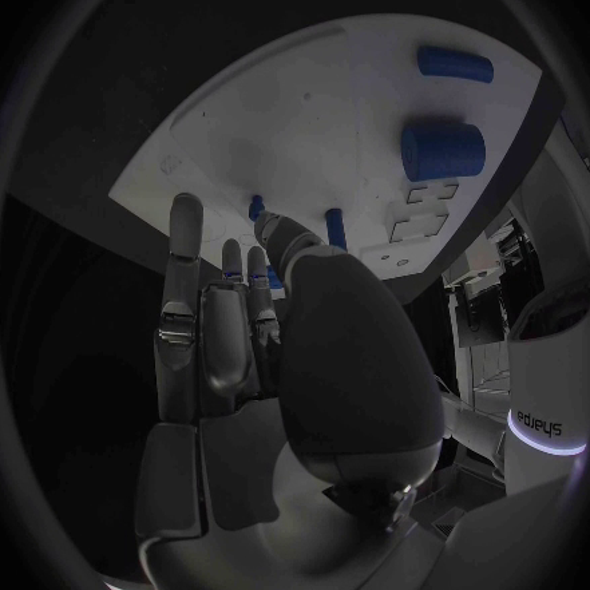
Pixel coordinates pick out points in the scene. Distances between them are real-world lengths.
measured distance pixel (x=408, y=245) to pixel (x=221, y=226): 25.6cm
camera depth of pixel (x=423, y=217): 15.7cm
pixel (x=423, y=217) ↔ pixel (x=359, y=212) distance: 7.2cm
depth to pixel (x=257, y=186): 12.8cm
